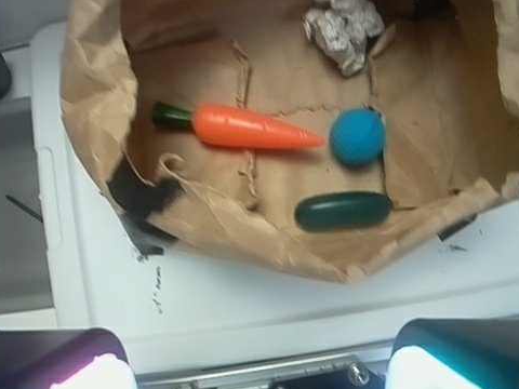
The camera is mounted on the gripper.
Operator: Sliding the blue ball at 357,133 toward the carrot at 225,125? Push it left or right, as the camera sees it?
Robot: left
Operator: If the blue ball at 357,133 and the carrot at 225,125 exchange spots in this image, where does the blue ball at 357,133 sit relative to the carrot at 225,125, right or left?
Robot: left
